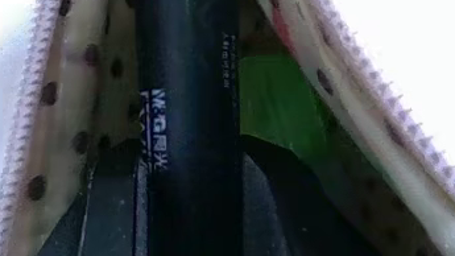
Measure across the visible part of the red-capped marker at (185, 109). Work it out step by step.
True size ≈ 1.6 cm
Edges: (142, 109), (238, 109)
Apparent size = 238 - 142 = 96 px
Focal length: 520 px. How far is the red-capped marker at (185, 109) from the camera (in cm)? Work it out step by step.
Distance = focal length * true size / apparent size = 520 * 1.6 / 96 = 8.7 cm
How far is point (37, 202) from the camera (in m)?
0.080
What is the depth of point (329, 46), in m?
0.071
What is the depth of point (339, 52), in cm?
6.8
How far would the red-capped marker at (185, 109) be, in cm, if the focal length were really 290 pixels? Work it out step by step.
Distance = focal length * true size / apparent size = 290 * 1.6 / 96 = 4.8 cm
